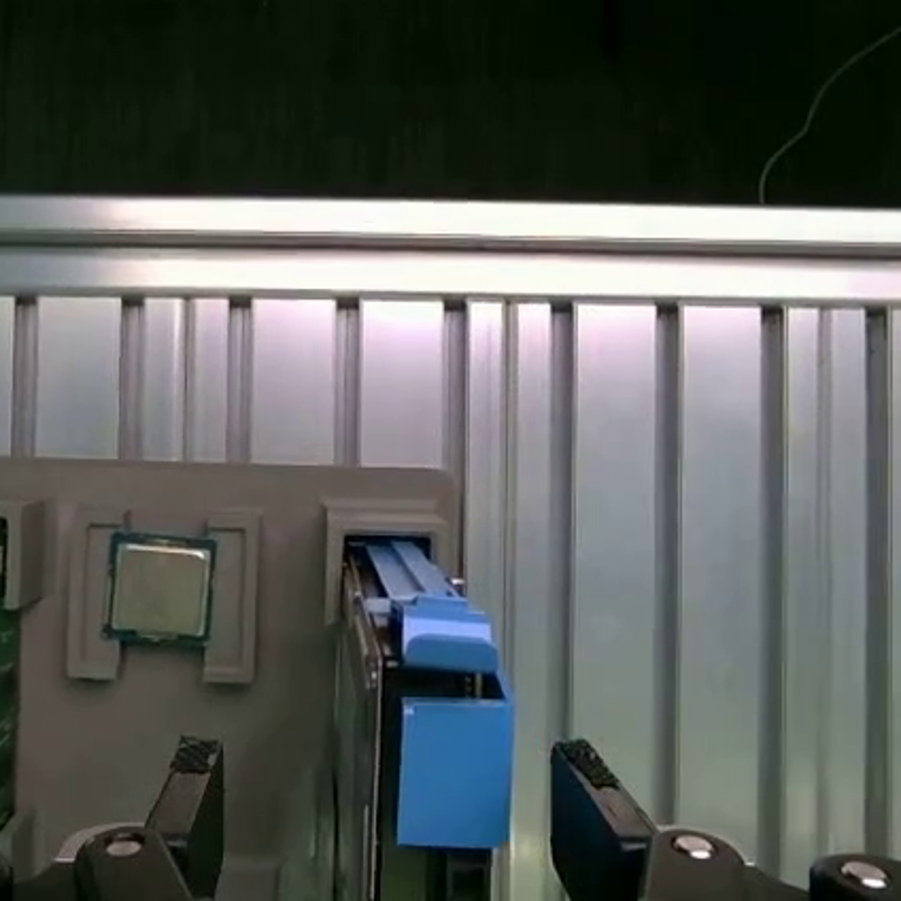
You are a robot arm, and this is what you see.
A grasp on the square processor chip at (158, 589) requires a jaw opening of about 4 centimeters.
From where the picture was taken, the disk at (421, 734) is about 15 centimeters away.
